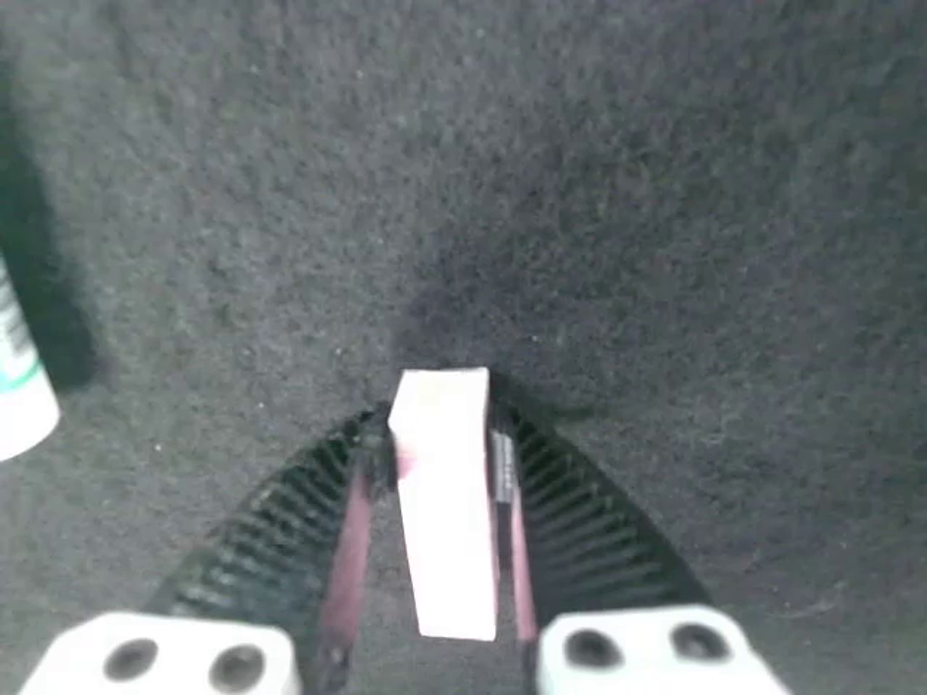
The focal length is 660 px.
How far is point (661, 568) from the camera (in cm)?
9.0
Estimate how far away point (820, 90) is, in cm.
9.0
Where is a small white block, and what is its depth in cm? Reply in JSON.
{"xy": [441, 536], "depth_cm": 13.3}
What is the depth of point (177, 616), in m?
0.08
